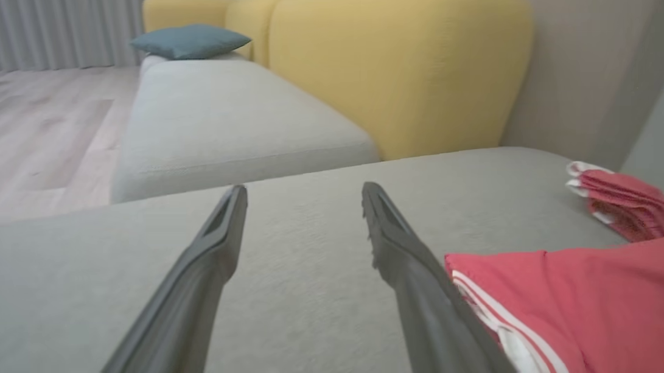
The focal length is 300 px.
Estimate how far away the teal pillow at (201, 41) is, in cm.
161.4
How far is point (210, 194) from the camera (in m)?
0.397
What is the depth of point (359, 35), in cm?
78.7
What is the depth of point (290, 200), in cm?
36.9
